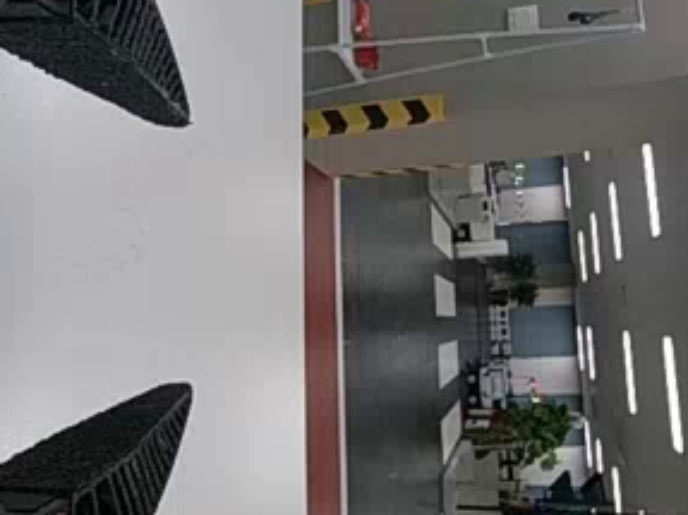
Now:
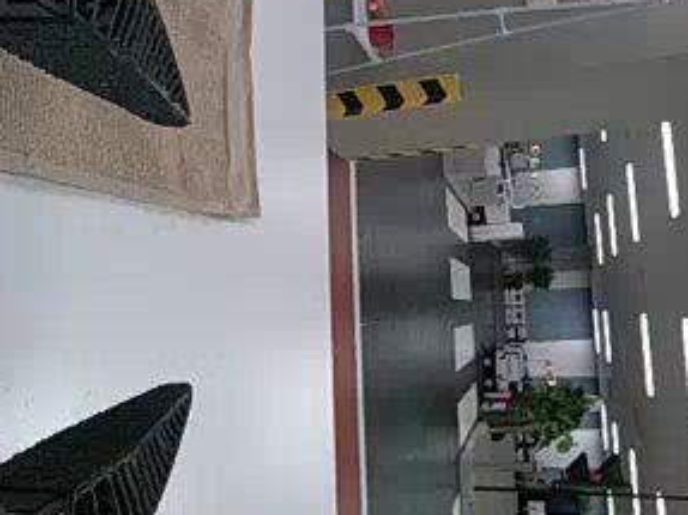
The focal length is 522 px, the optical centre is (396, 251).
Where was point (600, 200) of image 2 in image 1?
[584, 218]
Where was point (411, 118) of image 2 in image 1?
[395, 137]
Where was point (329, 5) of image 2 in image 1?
[313, 26]
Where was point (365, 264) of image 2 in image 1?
[349, 283]
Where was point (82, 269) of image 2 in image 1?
[41, 308]
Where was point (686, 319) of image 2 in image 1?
[667, 338]
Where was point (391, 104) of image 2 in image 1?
[375, 123]
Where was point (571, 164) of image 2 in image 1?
[556, 182]
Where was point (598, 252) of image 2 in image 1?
[581, 270]
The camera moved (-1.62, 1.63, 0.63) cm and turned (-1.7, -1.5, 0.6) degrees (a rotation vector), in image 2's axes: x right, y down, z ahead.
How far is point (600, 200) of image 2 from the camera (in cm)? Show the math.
Same point in image 1: (584, 218)
Lens distortion: small
Corrected for the turn = (584, 218) rotated by (1.7, 1.5, -0.6) degrees = (600, 200)
Parallax in x = 600 - 600 = 0 px, too small to triangulate
Estimated depth: about 919.0 cm
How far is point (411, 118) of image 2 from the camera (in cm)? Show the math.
Same point in image 1: (395, 137)
Lens distortion: small
Corrected for the turn = (395, 137) rotated by (1.7, 1.5, -0.6) degrees = (407, 121)
Parallax in x = 407 - 411 = -4 px, too small to triangulate
Estimated depth: about 247.7 cm
